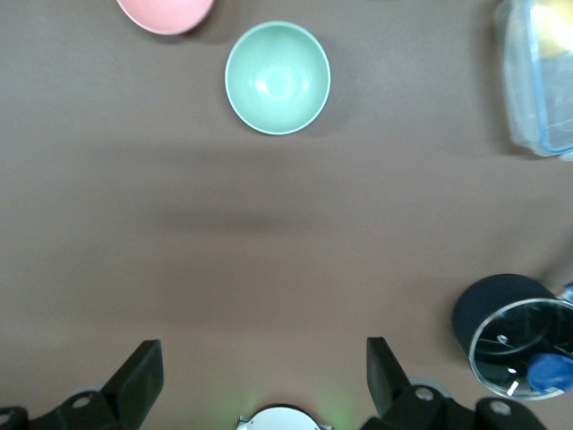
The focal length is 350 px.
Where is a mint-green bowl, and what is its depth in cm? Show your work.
Location: (277, 72)
Endpoints: (277, 21), (277, 134)
Size in the image = 134 - 21 = 113 px
Actual size ~ 14.1 cm
Distance from the camera = focal length * actual size / size in the image = 350 * 14.1 / 113 = 43.7 cm
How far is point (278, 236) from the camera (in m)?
0.56
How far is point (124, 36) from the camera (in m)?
0.49
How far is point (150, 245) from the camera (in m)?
0.58
